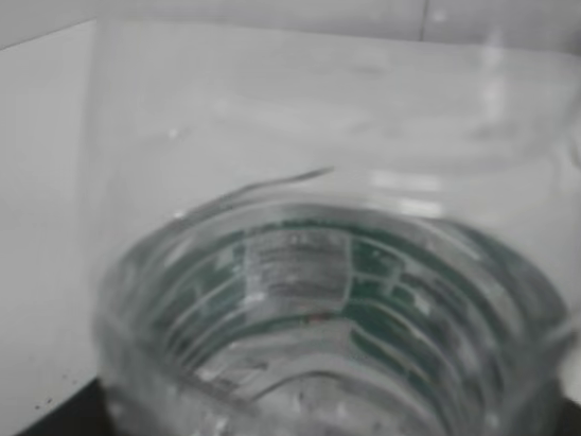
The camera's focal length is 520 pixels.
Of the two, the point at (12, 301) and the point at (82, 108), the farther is the point at (82, 108).
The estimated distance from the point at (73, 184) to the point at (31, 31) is 35.7 cm.
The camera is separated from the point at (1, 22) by 49.5 cm.
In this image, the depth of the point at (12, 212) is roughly 23.9 cm.
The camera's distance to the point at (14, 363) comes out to 16.4 cm.
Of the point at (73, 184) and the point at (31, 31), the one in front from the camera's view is the point at (73, 184).
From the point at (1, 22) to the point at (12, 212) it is 34.8 cm.
